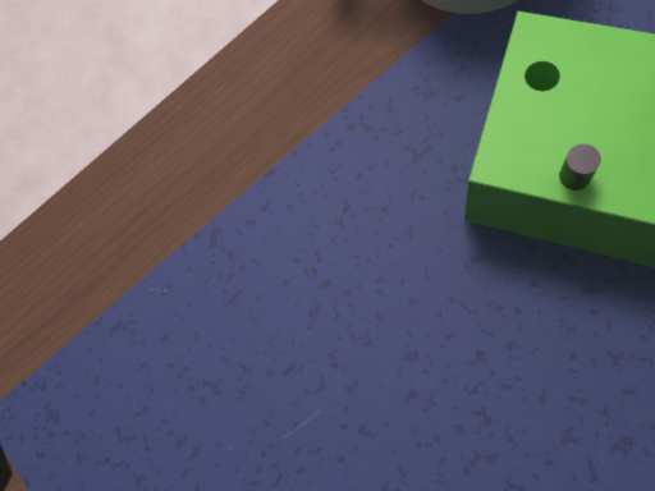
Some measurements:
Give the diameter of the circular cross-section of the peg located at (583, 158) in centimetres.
1.2

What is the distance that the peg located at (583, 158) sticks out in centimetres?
1.7

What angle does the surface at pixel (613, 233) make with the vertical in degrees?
0

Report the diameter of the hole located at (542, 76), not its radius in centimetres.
1.5

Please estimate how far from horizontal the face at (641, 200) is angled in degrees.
0

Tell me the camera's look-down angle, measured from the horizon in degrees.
71

